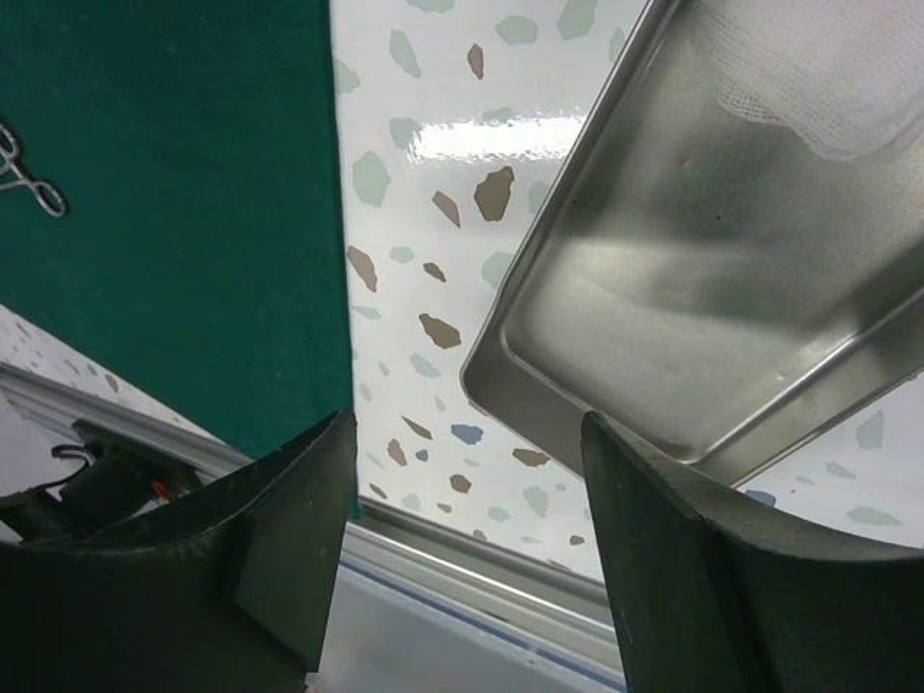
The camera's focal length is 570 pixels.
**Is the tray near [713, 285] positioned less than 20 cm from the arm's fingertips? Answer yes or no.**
Yes.

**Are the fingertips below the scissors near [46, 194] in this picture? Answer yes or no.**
Yes.

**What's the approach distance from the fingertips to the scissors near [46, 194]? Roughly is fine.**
20 cm along the approach axis.

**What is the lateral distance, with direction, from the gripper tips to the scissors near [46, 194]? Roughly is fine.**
25 cm to the left, more or less.

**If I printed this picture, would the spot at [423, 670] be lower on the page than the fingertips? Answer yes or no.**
Yes.

